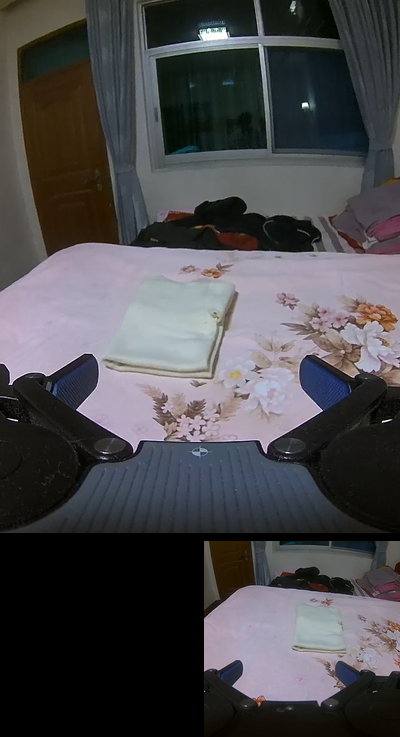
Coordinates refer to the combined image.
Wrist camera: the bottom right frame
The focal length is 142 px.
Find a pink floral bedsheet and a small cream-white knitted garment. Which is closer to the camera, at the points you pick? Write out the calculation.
Pink floral bedsheet: pixel (255, 621), depth ~ 58.6 cm
Small cream-white knitted garment: pixel (319, 628), depth ~ 50.2 cm
Compare the depths: 50.2 < 58.6
Closer: small cream-white knitted garment
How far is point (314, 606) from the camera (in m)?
0.629
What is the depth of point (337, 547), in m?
1.839
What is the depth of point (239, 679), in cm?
35.9
